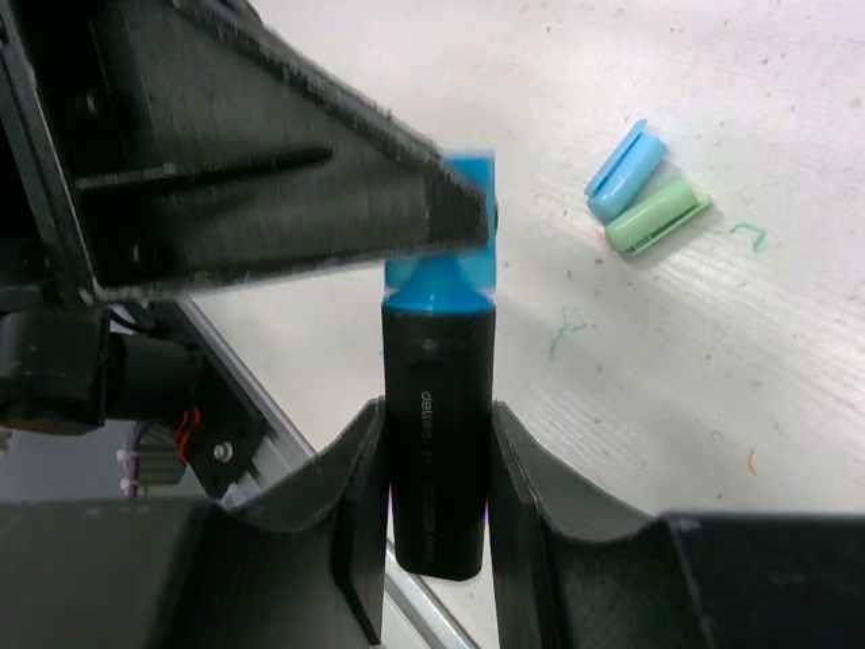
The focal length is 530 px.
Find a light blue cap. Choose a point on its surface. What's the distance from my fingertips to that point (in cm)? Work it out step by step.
Where the fingertips would meet: pixel (438, 397), depth: about 14.9 cm
Light blue cap: pixel (641, 152), depth: about 23.3 cm
Ahead = object depth - fingertip depth = 23.3 - 14.9 = 8.4 cm
Right of the fingertips: about 8.9 cm
Down from the fingertips: about -9.8 cm
Straight-line distance = sqrt(ahead^2 + right^2 + down^2) = sqrt(8.4^2 + 8.9^2 + (-9.8)^2) = 15.7 cm
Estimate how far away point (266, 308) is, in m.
0.397
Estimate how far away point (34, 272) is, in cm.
11.3
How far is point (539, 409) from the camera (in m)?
0.261
